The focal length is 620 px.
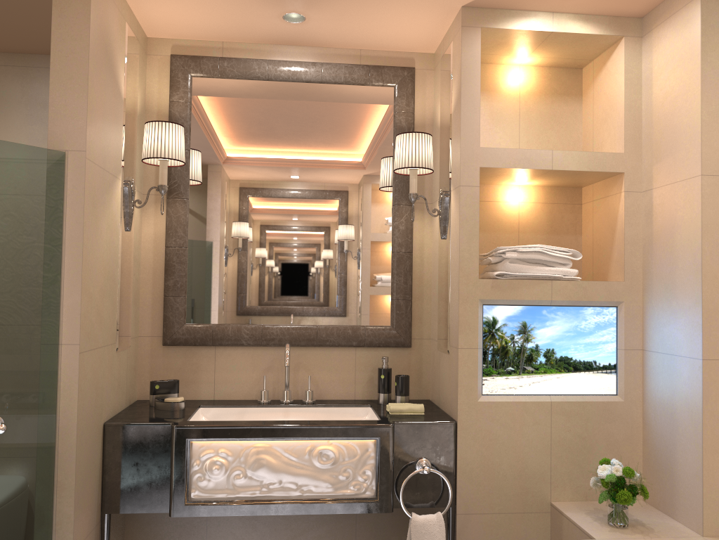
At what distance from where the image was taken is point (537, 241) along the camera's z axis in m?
2.88

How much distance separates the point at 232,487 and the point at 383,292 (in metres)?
1.08

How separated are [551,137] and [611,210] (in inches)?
19.2

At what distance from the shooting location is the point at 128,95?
2522 millimetres

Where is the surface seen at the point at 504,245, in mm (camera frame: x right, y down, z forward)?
(666, -114, 2859)

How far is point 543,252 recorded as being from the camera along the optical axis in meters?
2.49

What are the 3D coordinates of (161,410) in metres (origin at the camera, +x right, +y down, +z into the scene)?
(-0.81, 0.57, 2.55)

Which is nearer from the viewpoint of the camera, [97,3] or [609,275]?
[97,3]

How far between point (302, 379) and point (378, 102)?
1336 millimetres

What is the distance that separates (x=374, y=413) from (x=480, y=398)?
0.46 metres

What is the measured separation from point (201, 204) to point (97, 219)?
686mm

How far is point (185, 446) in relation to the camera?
2.27 metres

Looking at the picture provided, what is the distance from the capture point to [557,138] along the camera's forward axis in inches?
114

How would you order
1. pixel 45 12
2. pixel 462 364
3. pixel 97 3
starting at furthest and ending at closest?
1. pixel 45 12
2. pixel 462 364
3. pixel 97 3

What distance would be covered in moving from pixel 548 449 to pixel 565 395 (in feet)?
0.74

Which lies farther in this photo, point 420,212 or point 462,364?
point 420,212

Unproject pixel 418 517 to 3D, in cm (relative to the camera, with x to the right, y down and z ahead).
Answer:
(22, 92, 232)

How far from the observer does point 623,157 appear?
8.32 feet

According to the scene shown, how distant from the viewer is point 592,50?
2.72m

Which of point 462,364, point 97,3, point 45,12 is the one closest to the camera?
point 97,3

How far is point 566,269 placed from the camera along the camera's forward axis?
2512 mm

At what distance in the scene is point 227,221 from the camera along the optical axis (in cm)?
283
